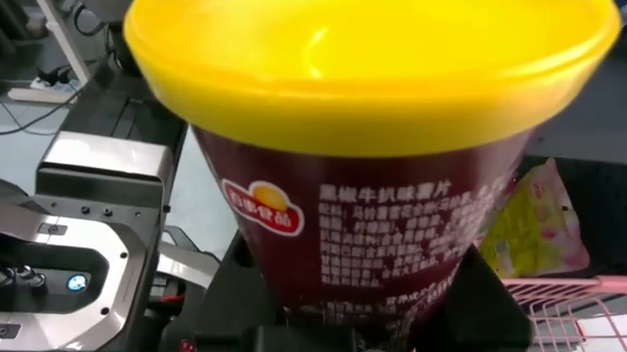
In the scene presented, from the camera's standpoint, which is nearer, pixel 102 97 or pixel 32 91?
pixel 102 97

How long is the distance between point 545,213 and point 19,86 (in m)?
1.757

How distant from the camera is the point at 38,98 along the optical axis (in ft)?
4.273

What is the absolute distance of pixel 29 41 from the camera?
149.0 centimetres

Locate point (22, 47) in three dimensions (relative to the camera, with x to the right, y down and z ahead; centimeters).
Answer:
(-125.8, -55.5, 146.8)

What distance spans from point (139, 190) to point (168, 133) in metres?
0.093

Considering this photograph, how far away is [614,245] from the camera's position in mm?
407

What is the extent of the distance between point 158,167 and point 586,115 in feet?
1.402

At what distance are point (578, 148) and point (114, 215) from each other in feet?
1.463

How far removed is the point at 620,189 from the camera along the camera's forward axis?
15.96 inches

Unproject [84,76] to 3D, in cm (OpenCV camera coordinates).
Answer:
(-85.0, -36.9, 125.6)

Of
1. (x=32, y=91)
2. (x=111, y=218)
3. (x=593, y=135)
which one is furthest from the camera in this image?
(x=32, y=91)

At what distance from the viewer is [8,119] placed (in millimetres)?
1280

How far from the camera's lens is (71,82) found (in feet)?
4.417

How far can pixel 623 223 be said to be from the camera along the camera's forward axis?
0.399 meters

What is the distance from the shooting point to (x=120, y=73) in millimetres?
492

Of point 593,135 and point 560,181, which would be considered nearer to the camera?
point 593,135

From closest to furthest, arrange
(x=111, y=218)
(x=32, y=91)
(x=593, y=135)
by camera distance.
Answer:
(x=593, y=135) < (x=111, y=218) < (x=32, y=91)

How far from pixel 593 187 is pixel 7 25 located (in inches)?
79.15

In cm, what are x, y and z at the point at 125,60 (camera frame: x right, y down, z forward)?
(-26.4, -16.3, 47.7)

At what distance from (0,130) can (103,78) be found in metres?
1.158

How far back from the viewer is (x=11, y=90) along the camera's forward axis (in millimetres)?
1314

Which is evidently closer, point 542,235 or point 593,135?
point 593,135
